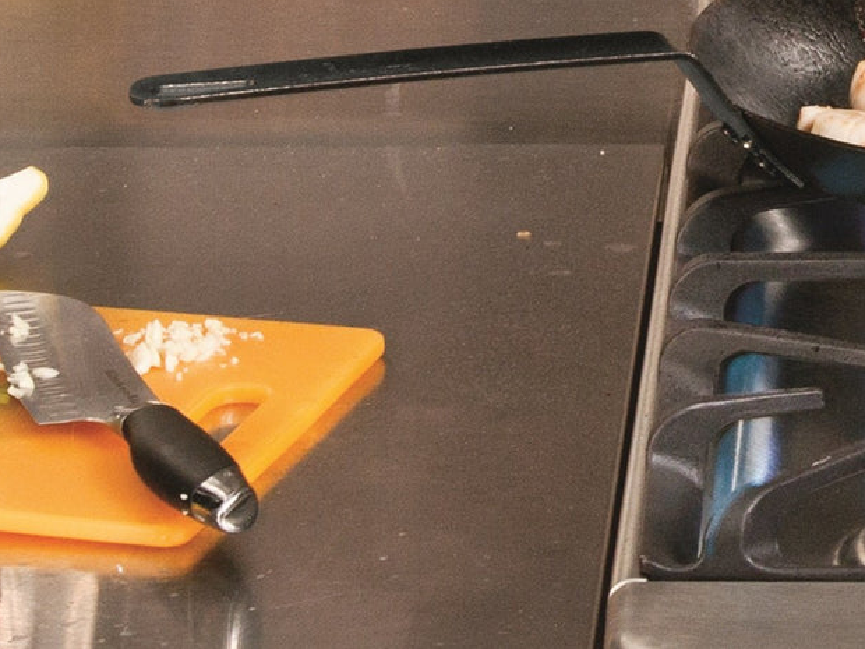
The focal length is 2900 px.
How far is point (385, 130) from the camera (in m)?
1.35
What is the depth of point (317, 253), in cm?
121.6
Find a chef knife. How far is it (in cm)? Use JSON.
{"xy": [115, 402], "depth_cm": 102.7}
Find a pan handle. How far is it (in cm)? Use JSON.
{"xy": [456, 67], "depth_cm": 110.9}
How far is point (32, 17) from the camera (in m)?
1.34
